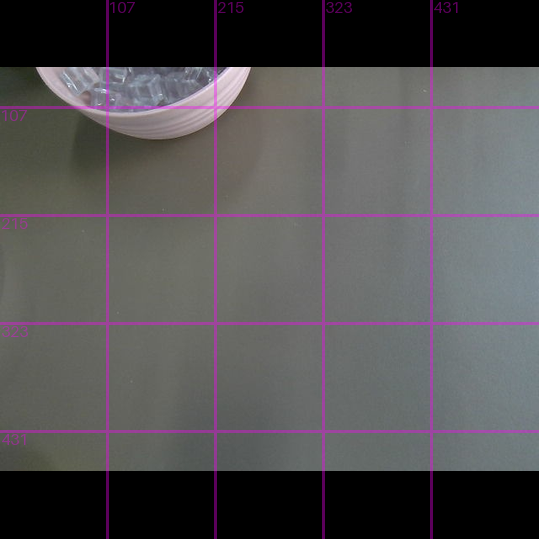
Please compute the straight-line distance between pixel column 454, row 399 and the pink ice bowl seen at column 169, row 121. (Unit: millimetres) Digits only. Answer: 328
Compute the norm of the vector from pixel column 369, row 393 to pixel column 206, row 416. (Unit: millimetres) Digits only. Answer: 141
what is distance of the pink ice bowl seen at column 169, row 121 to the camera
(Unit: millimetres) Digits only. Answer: 321
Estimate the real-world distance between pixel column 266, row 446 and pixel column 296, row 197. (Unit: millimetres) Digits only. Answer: 224
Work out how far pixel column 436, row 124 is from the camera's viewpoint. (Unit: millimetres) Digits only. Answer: 376
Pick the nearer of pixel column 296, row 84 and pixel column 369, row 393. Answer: pixel column 369, row 393
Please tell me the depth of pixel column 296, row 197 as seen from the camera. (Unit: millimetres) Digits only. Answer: 374
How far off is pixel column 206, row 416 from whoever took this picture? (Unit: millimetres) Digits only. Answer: 337
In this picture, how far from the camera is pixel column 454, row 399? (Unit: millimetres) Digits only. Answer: 321
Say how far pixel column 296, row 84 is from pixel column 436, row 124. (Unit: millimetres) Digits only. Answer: 146
